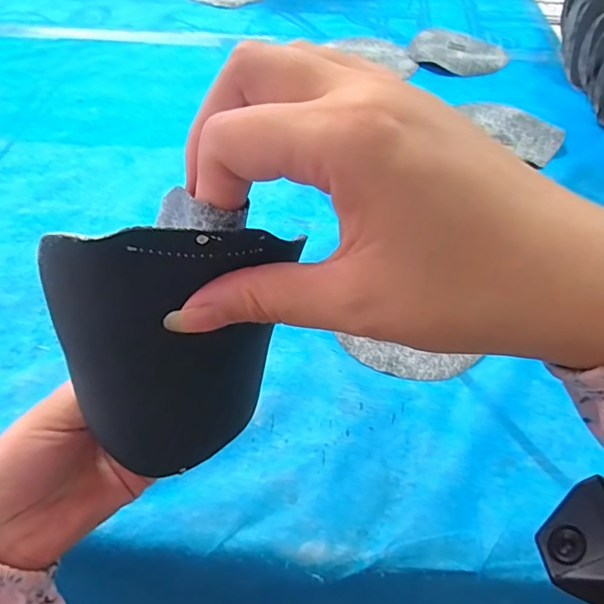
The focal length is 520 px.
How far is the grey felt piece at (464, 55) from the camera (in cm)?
75.3
